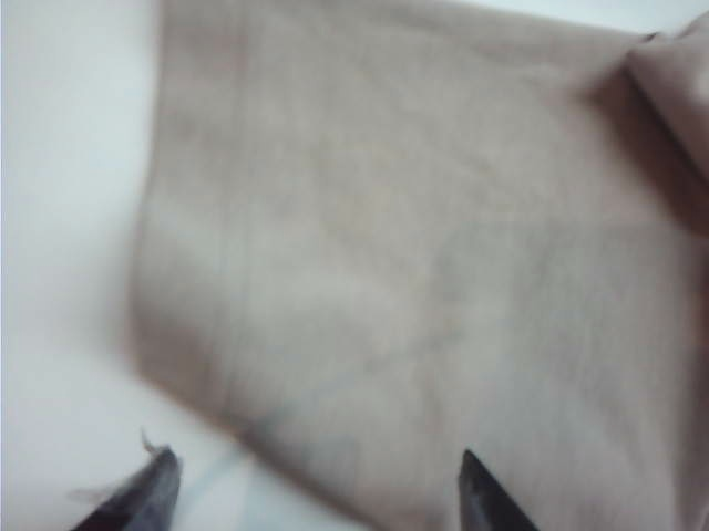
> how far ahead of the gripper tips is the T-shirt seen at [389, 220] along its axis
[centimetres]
8.0 cm
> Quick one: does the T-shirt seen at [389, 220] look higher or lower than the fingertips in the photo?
Higher
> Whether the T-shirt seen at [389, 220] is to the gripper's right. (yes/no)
Yes
